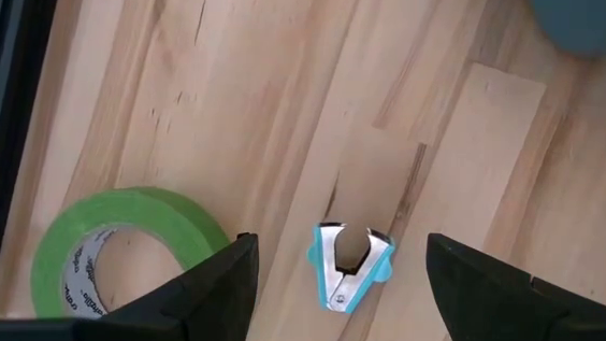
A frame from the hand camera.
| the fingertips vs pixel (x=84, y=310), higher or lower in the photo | higher |
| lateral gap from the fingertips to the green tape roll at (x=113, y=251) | left by 144 millimetres |
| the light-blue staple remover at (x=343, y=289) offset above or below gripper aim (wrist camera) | down by 66 millimetres |
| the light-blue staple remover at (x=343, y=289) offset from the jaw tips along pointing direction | 72 millimetres |
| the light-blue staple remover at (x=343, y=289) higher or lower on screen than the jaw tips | lower |
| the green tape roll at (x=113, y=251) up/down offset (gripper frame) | down by 59 millimetres |
